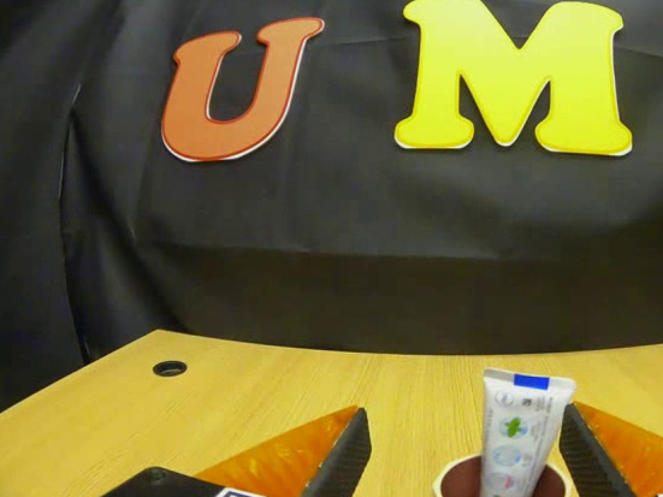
**Tell me the depth offset from the white toothpaste at (516, 448) to the point at (433, 435). Report lengths in m. Leave out the unit.**
0.171

**Give the depth of the tabletop at (426, 403) relative to the camera. Report lengths in m. Leave out the unit.**
0.392

**Depth estimate for the point at (420, 326), please. Report lengths in m. Leave out the unit.**
0.536

**Would the point at (305, 252) be more than 0.7 metres from the camera in this shot?**
no

